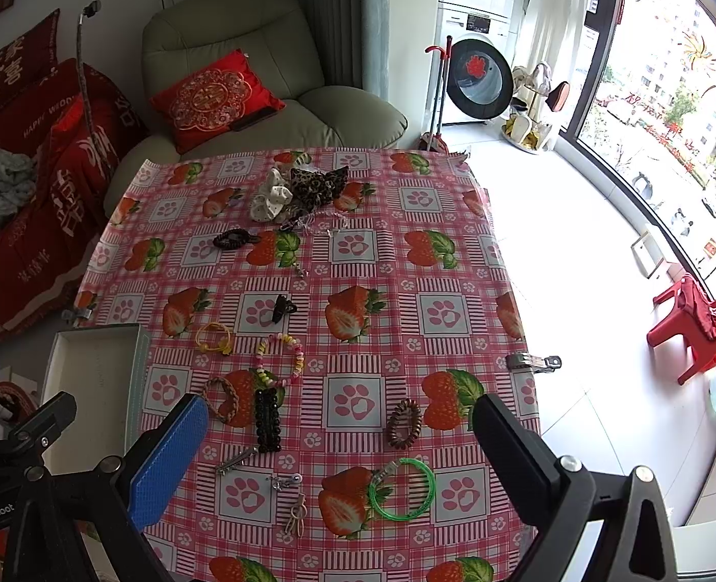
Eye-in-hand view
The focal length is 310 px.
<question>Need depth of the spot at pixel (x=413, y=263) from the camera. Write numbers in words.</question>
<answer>forty-eight centimetres</answer>
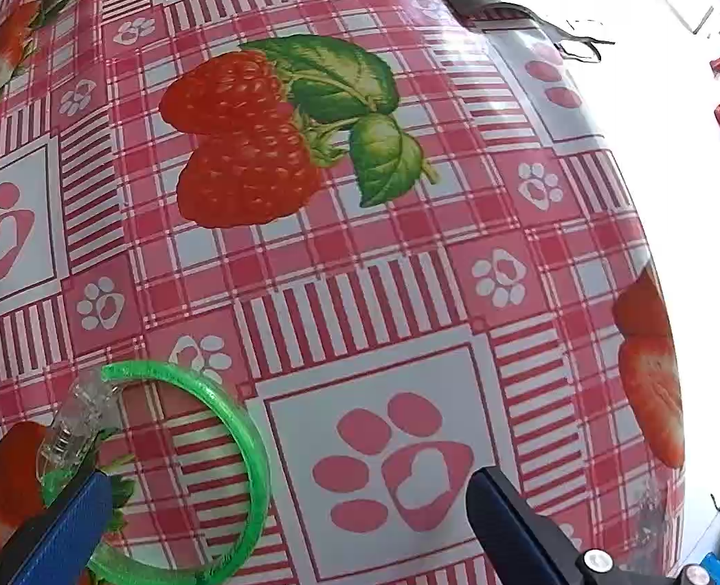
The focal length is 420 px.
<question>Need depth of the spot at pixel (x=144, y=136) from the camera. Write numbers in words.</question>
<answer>thirteen centimetres</answer>
